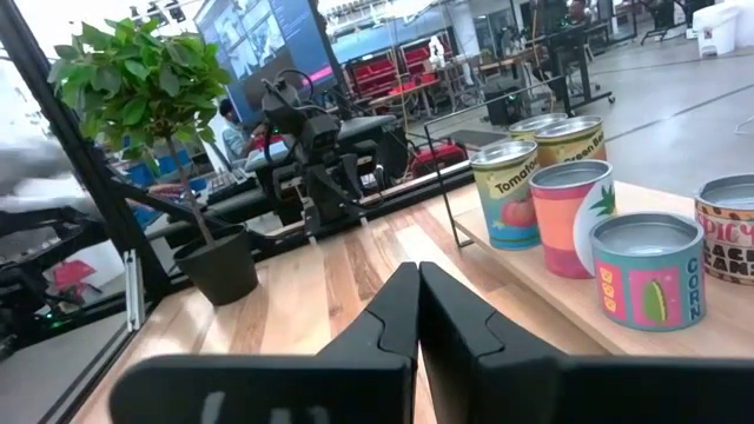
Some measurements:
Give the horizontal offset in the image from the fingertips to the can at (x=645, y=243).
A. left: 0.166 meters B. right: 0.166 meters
B. right: 0.166 meters
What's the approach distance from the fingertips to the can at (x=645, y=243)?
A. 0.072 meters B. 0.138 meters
B. 0.138 meters
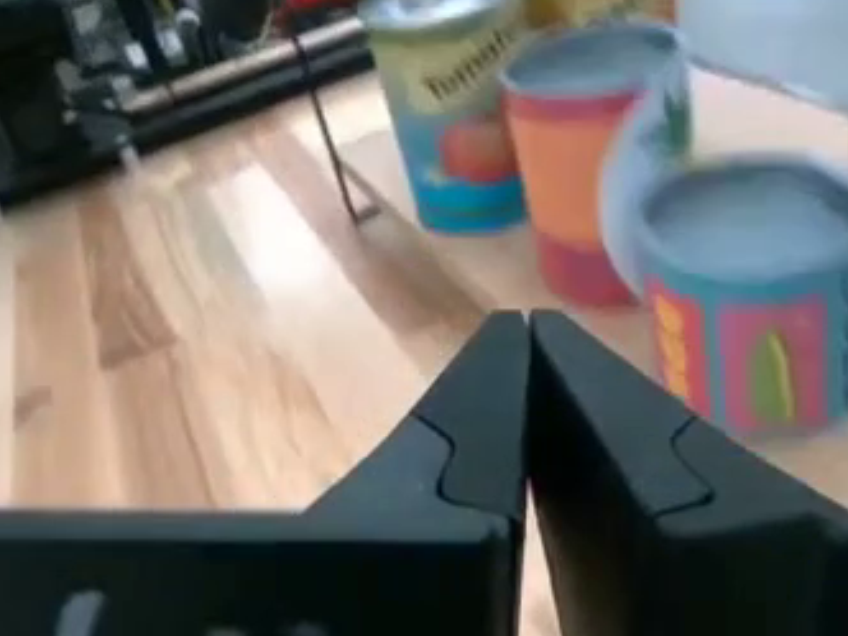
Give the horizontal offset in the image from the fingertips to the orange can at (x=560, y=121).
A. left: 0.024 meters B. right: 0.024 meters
B. right: 0.024 meters
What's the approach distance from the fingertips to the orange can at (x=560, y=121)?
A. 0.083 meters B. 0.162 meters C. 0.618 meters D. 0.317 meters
B. 0.162 meters
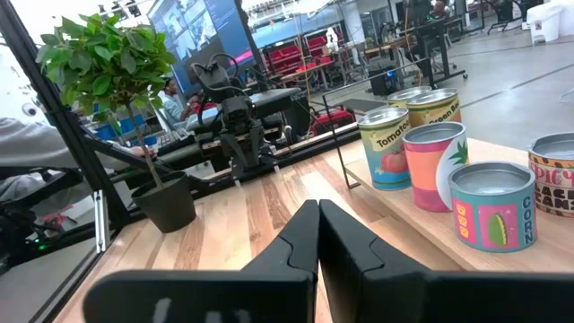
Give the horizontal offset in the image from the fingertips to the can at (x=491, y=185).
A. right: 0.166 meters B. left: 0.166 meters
A. right: 0.166 meters
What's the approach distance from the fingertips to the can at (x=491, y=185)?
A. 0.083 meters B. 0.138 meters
B. 0.138 meters
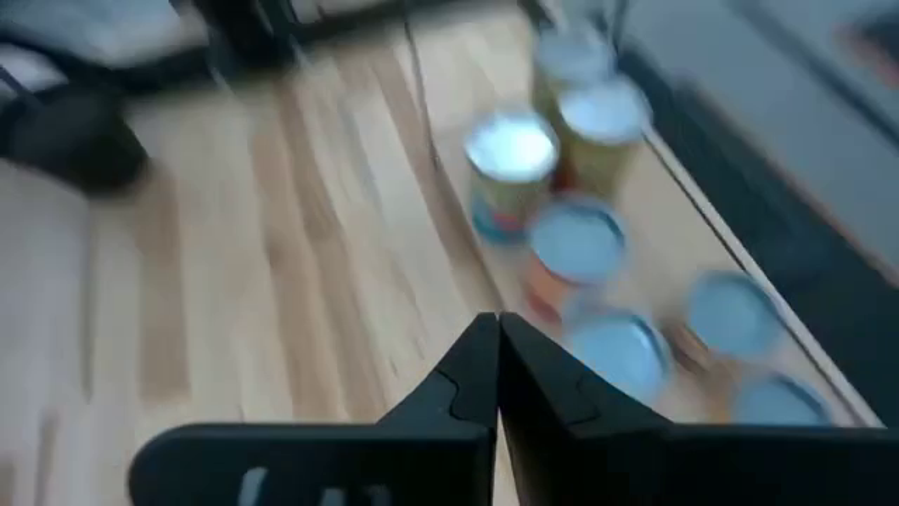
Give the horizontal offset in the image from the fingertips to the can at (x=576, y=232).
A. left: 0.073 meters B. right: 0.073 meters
B. right: 0.073 meters
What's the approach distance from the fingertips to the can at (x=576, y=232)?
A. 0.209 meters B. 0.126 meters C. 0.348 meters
A. 0.209 meters
